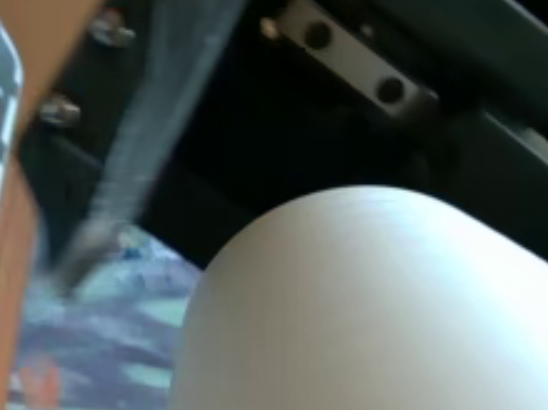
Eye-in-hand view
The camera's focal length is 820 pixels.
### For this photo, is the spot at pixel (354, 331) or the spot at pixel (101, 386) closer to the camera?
the spot at pixel (354, 331)

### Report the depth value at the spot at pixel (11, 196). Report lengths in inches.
approx. 32.0 inches

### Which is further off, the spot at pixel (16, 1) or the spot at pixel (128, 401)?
the spot at pixel (128, 401)

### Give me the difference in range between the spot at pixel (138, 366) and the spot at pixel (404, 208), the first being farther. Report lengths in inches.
approx. 36.6 inches

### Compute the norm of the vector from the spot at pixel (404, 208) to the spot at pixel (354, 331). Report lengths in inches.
approx. 1.6 inches

